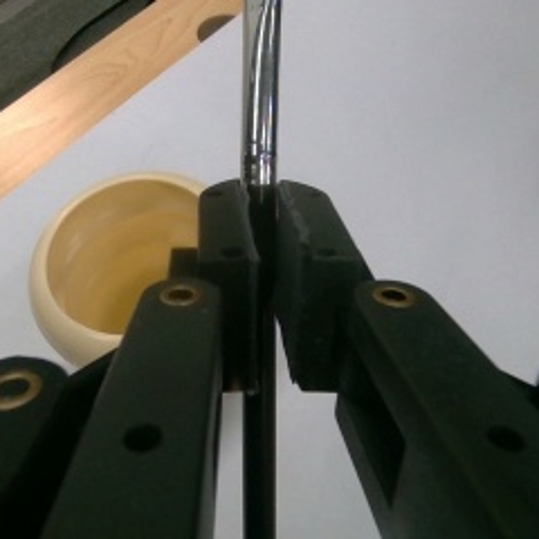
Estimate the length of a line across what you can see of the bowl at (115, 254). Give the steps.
Physical size ≈ 9.3 cm
Edges: (43, 336), (170, 173)
Apparent size = √((170 − 43)² + (336 − 173)²) = 207 px
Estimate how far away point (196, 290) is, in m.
0.082
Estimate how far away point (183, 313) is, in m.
0.077
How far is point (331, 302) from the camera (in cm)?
8.8
